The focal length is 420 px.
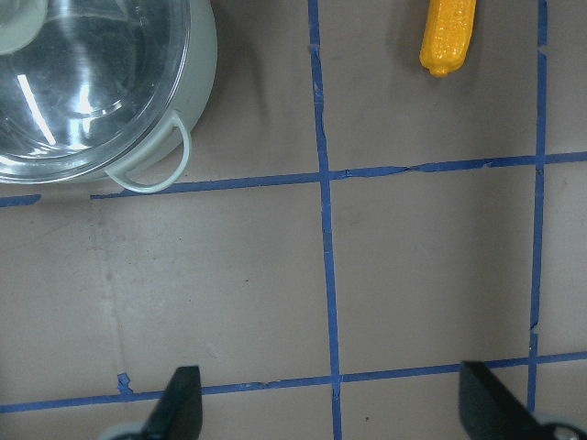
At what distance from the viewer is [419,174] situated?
0.463 meters

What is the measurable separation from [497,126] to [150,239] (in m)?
0.395

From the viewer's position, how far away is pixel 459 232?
47.6 cm

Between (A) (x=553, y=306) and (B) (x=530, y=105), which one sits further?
(A) (x=553, y=306)

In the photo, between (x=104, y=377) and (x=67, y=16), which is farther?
(x=104, y=377)

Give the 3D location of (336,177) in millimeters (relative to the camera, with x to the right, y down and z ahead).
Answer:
(40, -43, 459)

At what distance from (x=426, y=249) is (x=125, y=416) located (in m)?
0.400

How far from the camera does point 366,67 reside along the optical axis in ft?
1.446

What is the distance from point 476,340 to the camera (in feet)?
1.641

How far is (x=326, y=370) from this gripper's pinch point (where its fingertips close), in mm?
360

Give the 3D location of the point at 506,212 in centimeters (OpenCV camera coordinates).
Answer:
(23.3, -0.5, 47.5)

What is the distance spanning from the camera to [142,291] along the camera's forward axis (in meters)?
0.472

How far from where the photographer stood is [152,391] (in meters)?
0.493

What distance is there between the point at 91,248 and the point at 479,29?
1.552 ft

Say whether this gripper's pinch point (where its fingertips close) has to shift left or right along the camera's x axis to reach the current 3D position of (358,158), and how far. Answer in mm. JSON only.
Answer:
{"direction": "right", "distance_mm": 53}

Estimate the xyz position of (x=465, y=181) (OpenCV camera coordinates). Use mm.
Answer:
(183, -40, 466)

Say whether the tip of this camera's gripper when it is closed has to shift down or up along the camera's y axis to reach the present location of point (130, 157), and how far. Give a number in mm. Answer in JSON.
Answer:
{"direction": "up", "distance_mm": 105}

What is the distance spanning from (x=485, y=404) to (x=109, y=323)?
44.7 cm

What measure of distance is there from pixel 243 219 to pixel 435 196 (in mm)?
212

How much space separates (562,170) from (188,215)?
416mm

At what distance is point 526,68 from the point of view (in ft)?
1.469

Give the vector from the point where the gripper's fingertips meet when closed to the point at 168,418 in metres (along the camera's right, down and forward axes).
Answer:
(-0.046, -0.006, -0.047)

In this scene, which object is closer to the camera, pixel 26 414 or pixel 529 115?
pixel 529 115

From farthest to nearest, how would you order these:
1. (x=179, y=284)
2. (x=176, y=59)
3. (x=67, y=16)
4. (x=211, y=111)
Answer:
(x=179, y=284), (x=211, y=111), (x=67, y=16), (x=176, y=59)

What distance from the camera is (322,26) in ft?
1.416

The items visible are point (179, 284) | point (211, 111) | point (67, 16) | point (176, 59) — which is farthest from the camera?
point (179, 284)

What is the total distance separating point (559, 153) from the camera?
18.33 inches
